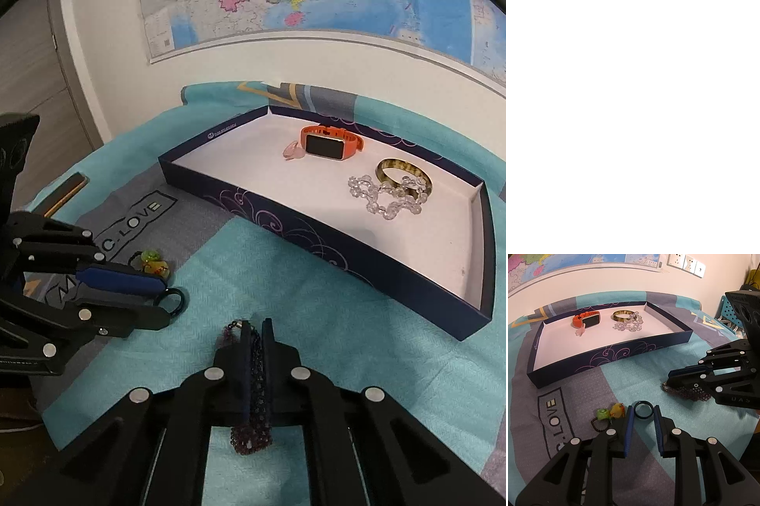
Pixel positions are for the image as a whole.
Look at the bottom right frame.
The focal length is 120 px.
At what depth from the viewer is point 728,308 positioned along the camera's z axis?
53.4cm

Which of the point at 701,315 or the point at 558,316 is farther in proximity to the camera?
the point at 701,315

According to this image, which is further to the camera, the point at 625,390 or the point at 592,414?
the point at 625,390

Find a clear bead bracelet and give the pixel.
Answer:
(629,325)

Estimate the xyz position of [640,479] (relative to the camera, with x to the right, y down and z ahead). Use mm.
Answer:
(4, 96, 84)

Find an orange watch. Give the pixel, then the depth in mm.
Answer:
(587, 320), 212 mm

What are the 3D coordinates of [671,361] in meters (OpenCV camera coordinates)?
(0.061, -0.031, 0.189)

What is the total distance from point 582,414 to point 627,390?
63 mm

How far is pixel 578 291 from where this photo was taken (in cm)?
26.5

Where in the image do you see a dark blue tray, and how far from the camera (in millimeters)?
[610,356], 163 millimeters

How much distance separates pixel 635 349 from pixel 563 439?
154 mm

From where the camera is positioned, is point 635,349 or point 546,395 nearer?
point 546,395

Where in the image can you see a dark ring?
(643, 410)

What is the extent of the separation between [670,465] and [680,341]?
0.700 ft

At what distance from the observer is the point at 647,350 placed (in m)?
0.19

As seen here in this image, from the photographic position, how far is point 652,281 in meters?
0.34

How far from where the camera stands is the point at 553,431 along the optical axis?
10.2cm

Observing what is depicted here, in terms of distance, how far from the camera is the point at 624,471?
8.9cm

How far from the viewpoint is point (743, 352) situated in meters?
0.10

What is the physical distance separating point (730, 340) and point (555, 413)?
495 millimetres

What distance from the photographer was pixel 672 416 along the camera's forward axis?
0.13 meters

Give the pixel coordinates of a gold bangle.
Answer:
(622,312)
